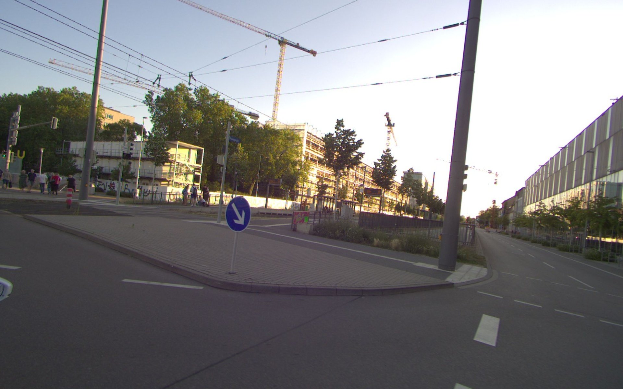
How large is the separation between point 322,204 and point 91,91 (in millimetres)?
33583

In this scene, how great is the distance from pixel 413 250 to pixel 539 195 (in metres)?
82.9

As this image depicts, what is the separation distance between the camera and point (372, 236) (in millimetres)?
15600

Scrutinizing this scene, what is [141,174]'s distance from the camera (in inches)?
2001

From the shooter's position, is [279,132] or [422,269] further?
[279,132]

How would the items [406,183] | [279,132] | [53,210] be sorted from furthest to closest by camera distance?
1. [279,132]
2. [406,183]
3. [53,210]

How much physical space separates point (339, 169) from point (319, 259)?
10484mm

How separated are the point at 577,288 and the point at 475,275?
11.8ft

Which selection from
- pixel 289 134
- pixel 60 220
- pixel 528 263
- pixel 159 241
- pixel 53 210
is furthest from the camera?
pixel 289 134

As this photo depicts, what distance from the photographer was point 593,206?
95.7 feet

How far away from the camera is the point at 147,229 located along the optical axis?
363 inches

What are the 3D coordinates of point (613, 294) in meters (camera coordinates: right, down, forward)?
(9.31, 2.73, 9.94)

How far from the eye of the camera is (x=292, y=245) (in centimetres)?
1047

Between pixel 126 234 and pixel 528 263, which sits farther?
pixel 528 263

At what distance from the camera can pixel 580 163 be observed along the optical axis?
49.2 meters

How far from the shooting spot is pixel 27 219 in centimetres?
907

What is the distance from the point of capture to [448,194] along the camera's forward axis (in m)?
9.71

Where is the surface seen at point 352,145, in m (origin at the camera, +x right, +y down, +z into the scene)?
(2.26, -3.21, 18.34)

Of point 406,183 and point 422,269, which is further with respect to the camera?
point 406,183

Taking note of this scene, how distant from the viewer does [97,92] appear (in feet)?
68.4

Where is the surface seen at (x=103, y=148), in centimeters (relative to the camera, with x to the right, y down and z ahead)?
(-3703, -937, 5678)

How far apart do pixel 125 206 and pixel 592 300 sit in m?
22.8

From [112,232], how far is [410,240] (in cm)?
1123
